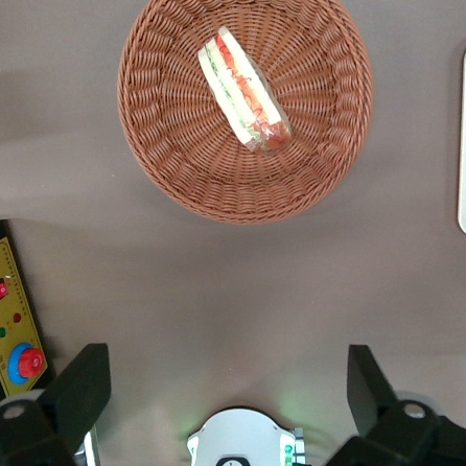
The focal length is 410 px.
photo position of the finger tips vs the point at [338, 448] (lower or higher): higher
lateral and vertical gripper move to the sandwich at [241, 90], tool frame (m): left by 0.01; up by 0.14
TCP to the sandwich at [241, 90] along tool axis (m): 0.28
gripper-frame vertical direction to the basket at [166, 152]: up
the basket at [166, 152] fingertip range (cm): 40
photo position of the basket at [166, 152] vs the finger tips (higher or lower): higher
